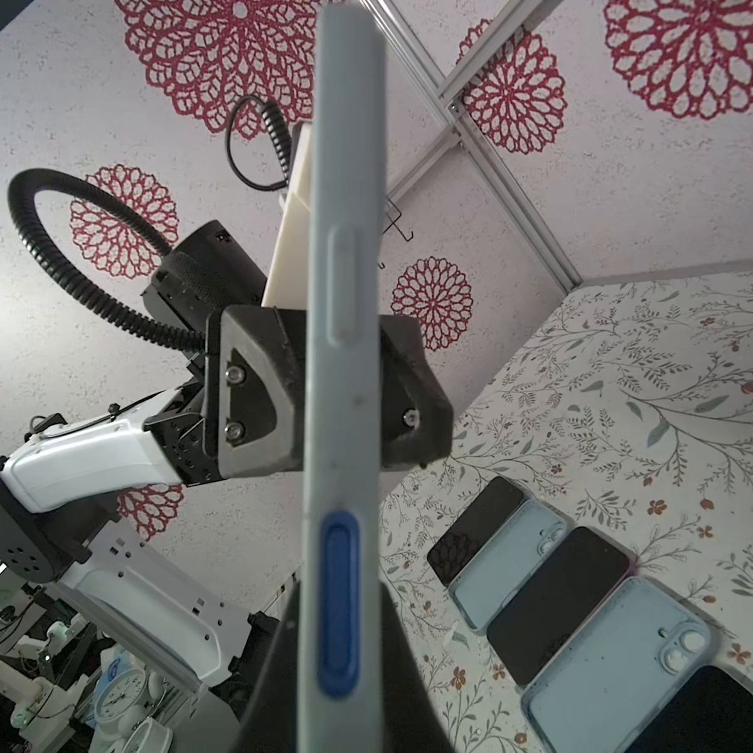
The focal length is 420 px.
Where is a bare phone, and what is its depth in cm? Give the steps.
Position in the image: (582, 571)
Endpoints: (501, 659), (609, 541)
Span in pixels = sqrt((609 - 501)^2 + (659 - 541)^2) = 160 px
Actual span ≈ 14.6 cm
Depth = focal length * actual span / span in pixels = 420 * 14.6 / 160 = 38.3 cm
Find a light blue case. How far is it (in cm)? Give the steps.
Position in the image: (511, 555)
Endpoints: (461, 614), (551, 509)
Span in pixels = sqrt((551 - 461)^2 + (614 - 509)^2) = 138 px
Actual span ≈ 15.1 cm
Depth = focal length * actual span / span in pixels = 420 * 15.1 / 138 = 46.0 cm
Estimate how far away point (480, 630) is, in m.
0.44
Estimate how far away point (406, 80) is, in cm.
76.4
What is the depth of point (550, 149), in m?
0.69
